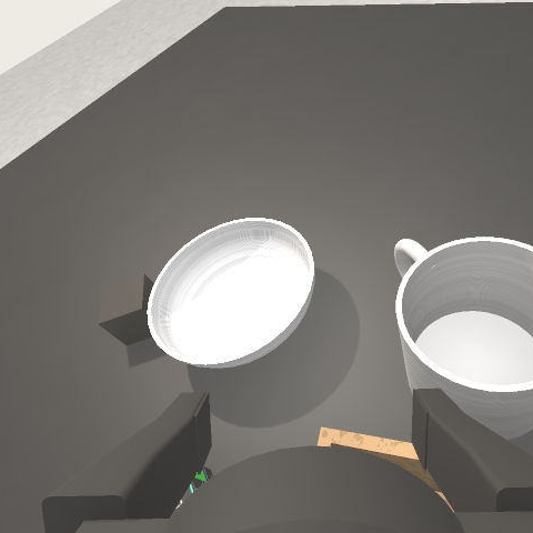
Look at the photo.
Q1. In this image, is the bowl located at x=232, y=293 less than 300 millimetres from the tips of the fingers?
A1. yes

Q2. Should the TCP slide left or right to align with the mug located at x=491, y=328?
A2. right

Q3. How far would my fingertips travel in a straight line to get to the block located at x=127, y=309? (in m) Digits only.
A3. 0.239

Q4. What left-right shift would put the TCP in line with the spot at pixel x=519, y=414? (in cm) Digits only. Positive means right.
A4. 10.2

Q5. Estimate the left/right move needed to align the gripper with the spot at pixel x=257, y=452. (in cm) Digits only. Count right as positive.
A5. -3.5

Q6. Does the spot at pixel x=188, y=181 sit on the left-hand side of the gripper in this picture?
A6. yes

